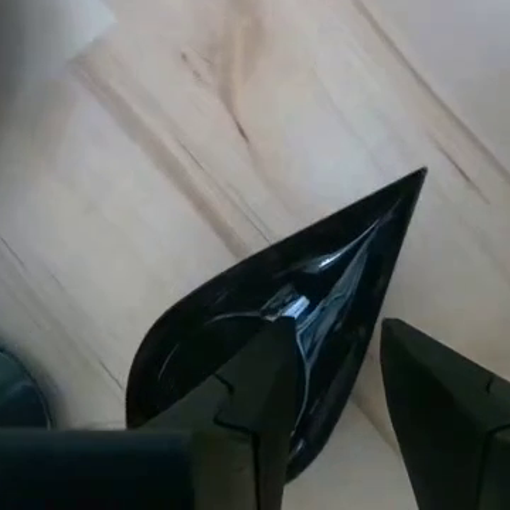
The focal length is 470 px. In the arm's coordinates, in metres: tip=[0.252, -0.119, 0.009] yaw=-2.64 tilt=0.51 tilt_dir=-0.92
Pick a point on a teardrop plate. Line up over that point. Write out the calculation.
Teardrop plate: pixel (265, 289)
Spot straight below the gripper: (338, 336)
Gap right in the picture ≈ -0.018 m
Gap up in the picture ≈ 0.011 m
Picture right, in the arm's axes = (cos(yaw), sin(yaw)) = (cos(-2.64), sin(-2.64)) = (-0.877, -0.481)
Picture up, in the arm's axes = (-sin(yaw), cos(yaw)) = (0.481, -0.877)
Move = gap right · picture right + gap up · picture up = -0.018 · (-0.877, -0.481) + 0.011 · (0.481, -0.877) = (0.021, -0.001) m
New position = tip + move = (0.252, -0.119) + (0.021, -0.001) = (0.273, -0.120) m
Distance to move = √(0.021² + (-0.001)²) = 0.021 m
Lined up before the move (within 0.02 m)? 0.021 ≥ 0.02, so no
